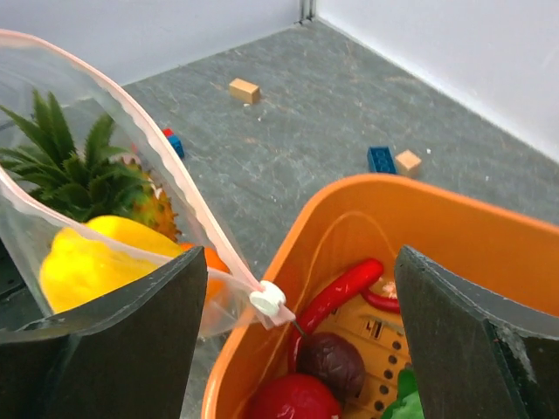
What's the distance to the spot at pixel (455, 358) from the camera position? Report lengths in centimeters. Roughly is fine. 9 centimeters.
What's the distance to the spot at pixel (93, 317) from the camera position? Report lengths in centimeters. Roughly is fine. 8 centimeters.
What's the distance to the spot at pixel (88, 351) from the camera position? Report lengths in centimeters. Roughly is fine. 7 centimeters.
